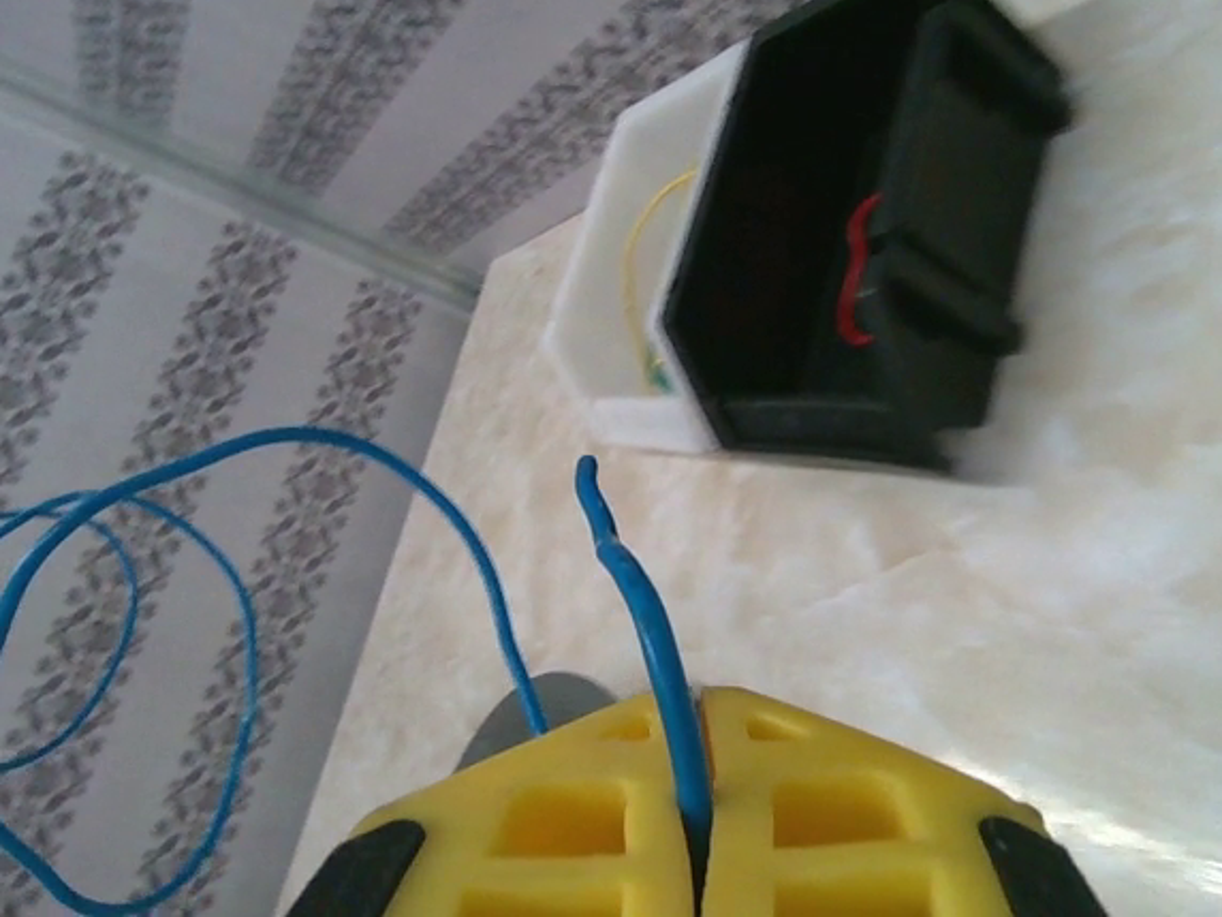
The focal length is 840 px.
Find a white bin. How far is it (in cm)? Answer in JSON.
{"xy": [609, 298], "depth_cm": 46.2}
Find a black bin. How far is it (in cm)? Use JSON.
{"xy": [960, 212], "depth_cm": 27.9}
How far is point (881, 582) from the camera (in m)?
0.311
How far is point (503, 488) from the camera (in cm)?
63.6
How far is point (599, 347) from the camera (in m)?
0.459
